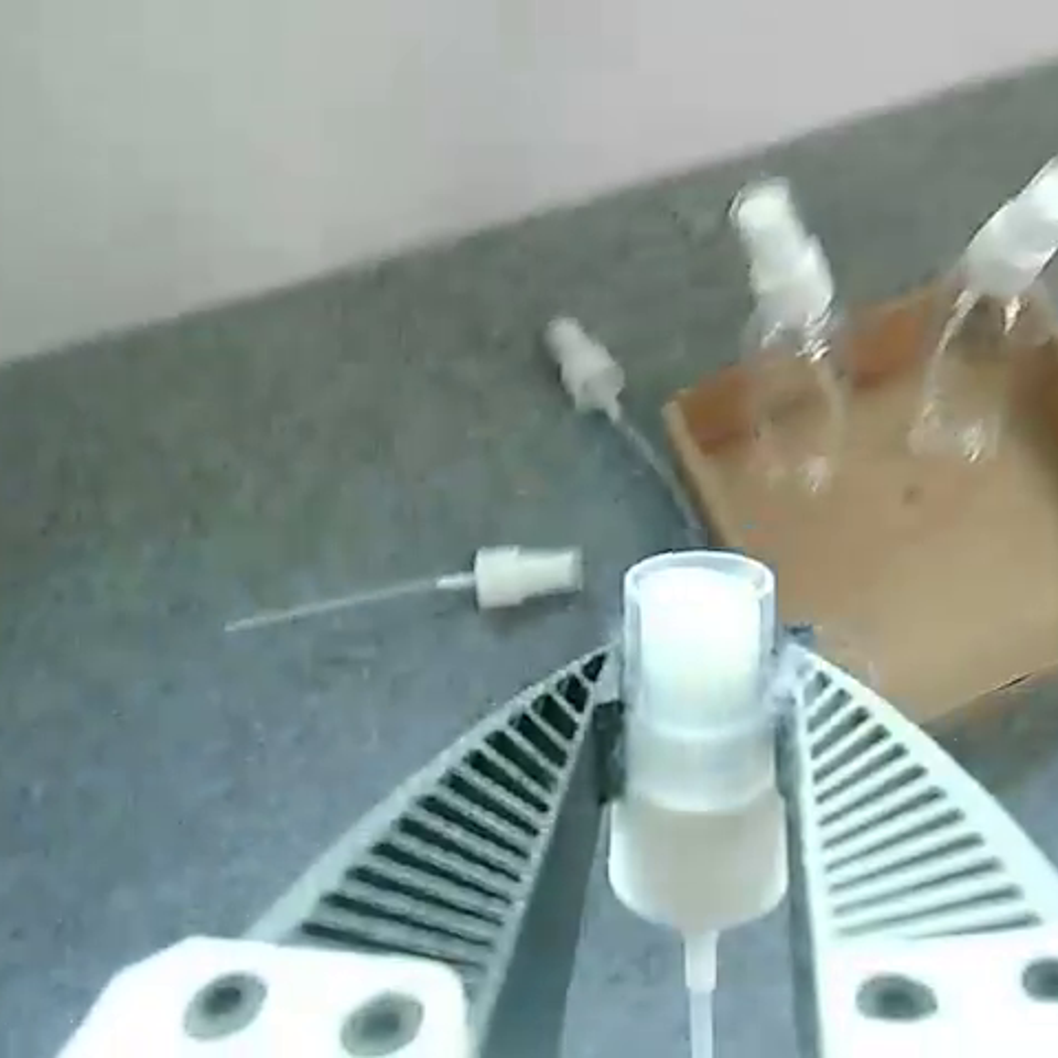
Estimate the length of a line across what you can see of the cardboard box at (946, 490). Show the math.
True size: about 15.8 cm
Endpoints: (862, 321), (1044, 686)
Apparent size = sqrt((1044 - 862)^2 + (686 - 321)^2) = 408 px
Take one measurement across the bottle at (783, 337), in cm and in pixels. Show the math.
True size: about 3.1 cm
Endpoints: (746, 342), (840, 331)
Apparent size = sqrt((840 - 746)^2 + (342 - 331)^2) = 95 px
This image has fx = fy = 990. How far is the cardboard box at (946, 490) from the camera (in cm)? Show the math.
Distance from the camera = focal length * true size / apparent size = 990 * 15.8 / 408 = 38.3 cm
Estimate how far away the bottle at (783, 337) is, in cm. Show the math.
Distance from the camera = focal length * true size / apparent size = 990 * 3.1 / 95 = 32.3 cm
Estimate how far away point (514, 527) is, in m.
0.411
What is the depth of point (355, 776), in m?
0.372
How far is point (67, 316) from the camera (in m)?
0.465
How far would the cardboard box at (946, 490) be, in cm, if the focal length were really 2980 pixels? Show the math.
Distance from the camera = focal length * true size / apparent size = 2980 * 15.8 / 408 = 115.4 cm
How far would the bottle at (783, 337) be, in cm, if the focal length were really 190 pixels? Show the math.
Distance from the camera = focal length * true size / apparent size = 190 * 3.1 / 95 = 6.2 cm
